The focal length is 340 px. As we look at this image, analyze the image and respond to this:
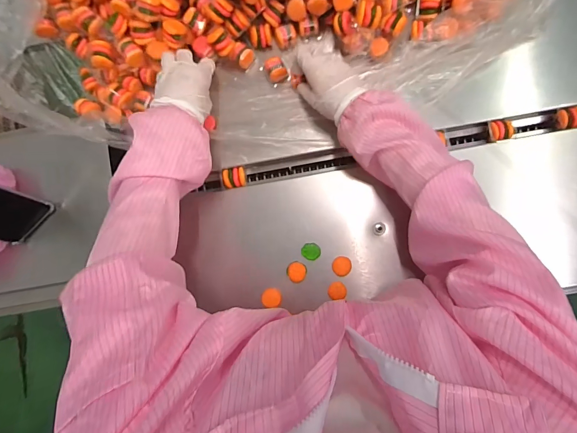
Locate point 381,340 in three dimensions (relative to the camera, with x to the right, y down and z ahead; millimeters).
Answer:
(85, 112, 298)

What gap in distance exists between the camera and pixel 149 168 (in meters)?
0.406

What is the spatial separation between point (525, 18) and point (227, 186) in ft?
1.563

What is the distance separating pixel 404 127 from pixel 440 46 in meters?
0.147

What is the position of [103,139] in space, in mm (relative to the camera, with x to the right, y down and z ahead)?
(-261, -110, 511)

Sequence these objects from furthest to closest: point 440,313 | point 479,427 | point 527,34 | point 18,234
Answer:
point 18,234, point 527,34, point 440,313, point 479,427

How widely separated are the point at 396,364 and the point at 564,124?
1.547 ft

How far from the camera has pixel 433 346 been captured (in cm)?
26.1

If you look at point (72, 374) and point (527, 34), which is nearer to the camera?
point (72, 374)

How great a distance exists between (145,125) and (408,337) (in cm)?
36.2

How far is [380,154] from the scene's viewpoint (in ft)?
1.348

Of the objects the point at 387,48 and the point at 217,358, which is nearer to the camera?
the point at 217,358

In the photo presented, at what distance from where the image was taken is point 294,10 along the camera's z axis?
48.9 cm

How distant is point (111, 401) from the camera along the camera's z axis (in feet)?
0.854

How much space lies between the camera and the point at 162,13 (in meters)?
0.490

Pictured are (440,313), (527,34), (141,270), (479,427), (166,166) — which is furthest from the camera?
(527,34)

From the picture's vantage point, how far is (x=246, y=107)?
0.522 metres

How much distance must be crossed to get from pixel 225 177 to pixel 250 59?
0.185 meters

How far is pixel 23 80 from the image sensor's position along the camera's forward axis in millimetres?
547

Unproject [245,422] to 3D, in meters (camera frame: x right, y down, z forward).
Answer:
(-0.026, 0.132, 0.220)

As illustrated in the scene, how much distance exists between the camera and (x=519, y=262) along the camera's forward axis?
0.957ft

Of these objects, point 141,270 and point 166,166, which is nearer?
point 141,270

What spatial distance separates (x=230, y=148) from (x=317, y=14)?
23.0 cm
